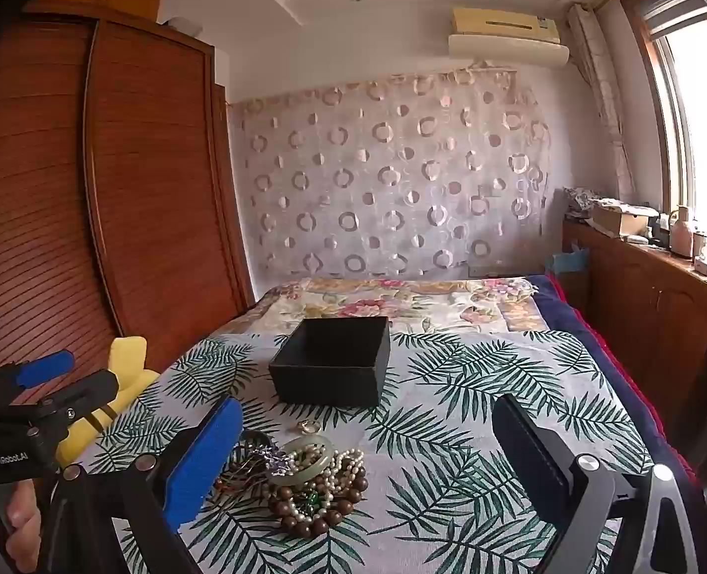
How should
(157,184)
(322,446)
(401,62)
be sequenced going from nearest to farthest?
1. (322,446)
2. (157,184)
3. (401,62)

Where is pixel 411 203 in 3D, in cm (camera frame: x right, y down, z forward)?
(40.3, -59.7, 208.1)

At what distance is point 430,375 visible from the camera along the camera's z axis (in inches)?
14.63

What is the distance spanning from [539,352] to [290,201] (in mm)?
2155

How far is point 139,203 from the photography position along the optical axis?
2.860ft

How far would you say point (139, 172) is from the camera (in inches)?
33.59

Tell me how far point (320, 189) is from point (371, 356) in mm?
1967

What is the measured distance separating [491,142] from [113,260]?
2192 mm

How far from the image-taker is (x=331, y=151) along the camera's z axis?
2.07 meters

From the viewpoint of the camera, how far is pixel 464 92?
171.9 cm

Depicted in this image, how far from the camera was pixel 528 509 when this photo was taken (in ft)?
0.55

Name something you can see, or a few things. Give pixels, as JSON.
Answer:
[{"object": "wooden counter", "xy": [668, 295]}, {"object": "box", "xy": [335, 360]}]

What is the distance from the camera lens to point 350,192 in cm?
214.3

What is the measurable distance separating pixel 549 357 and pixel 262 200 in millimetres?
2313

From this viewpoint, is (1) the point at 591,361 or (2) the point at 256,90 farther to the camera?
(2) the point at 256,90

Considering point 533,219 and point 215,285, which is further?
point 533,219

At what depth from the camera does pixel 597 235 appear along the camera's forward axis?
136.6 centimetres

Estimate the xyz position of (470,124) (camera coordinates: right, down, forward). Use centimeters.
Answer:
(78.6, -114.1, 179.0)
